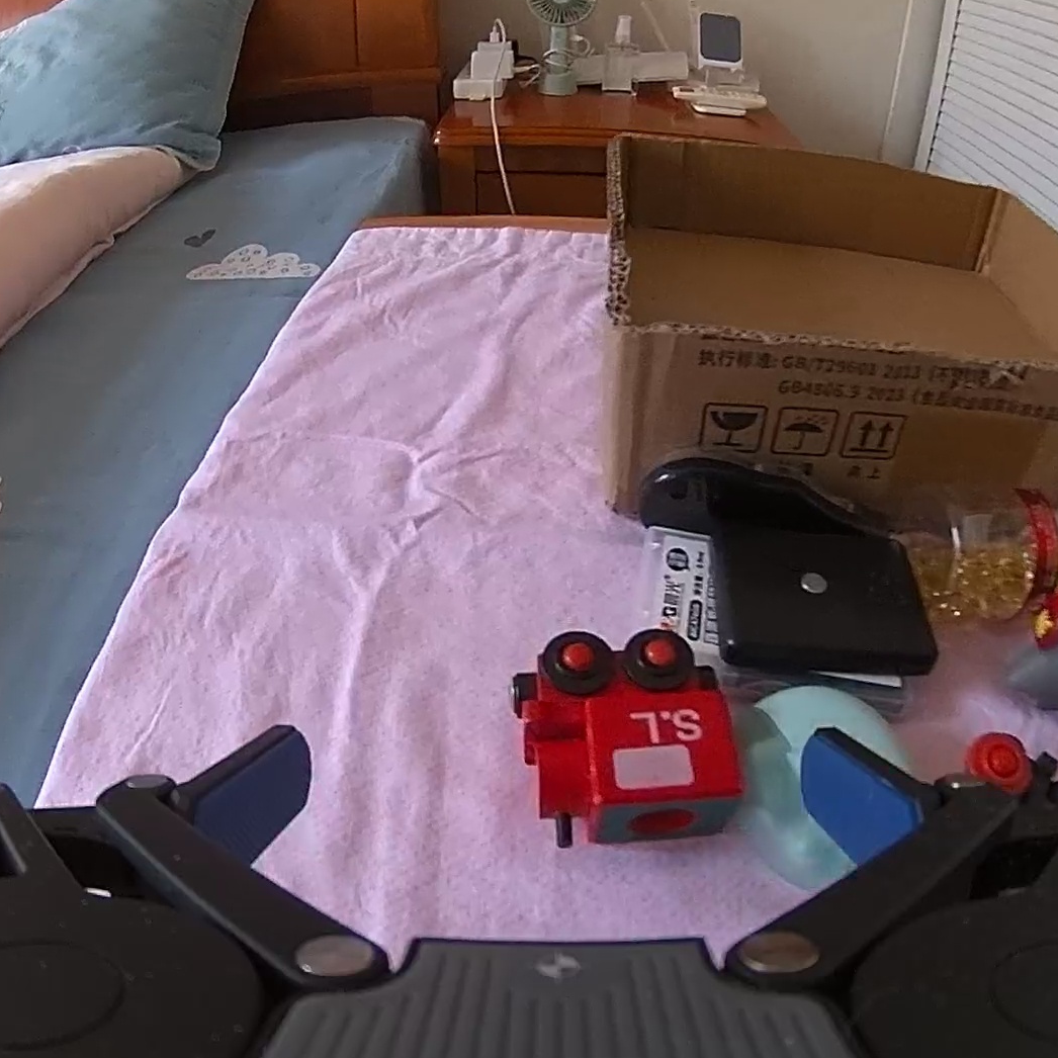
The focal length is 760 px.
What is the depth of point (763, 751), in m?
0.181
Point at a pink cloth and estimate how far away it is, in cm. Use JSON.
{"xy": [393, 517], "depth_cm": 26.2}
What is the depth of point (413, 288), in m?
0.383
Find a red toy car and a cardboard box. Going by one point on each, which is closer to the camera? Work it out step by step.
Red toy car: pixel (629, 735), depth ≈ 17.5 cm
Cardboard box: pixel (781, 357), depth ≈ 21.0 cm
Depths: 17.5 < 21.0
Closer: red toy car
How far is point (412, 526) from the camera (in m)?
0.257
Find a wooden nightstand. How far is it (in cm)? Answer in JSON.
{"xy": [556, 138], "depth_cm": 82.6}
